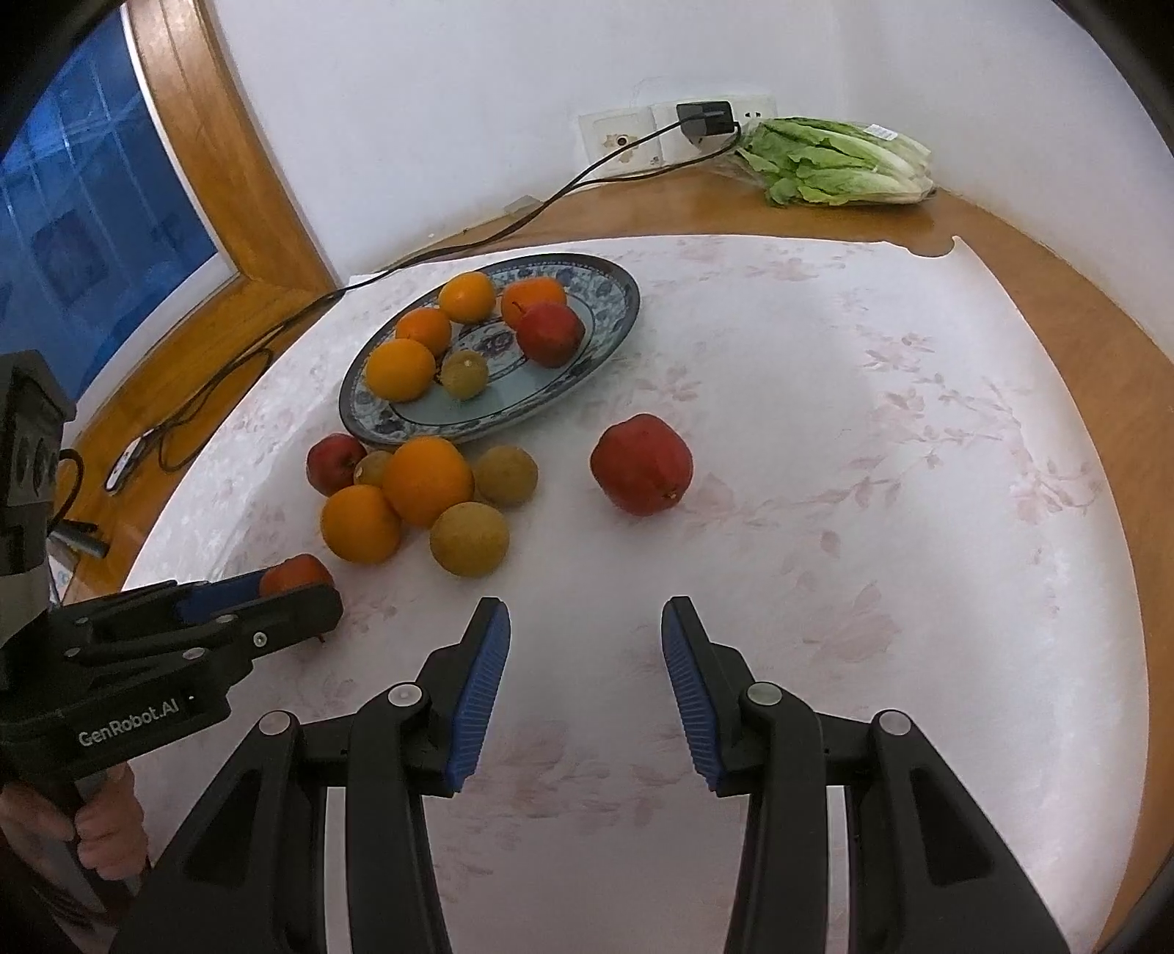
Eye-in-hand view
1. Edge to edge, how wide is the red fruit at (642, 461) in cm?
~3.0 cm
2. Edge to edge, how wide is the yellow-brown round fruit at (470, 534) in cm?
~2.7 cm
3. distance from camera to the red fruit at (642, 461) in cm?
~13.9 cm
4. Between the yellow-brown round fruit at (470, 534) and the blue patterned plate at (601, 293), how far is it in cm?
~16.6 cm
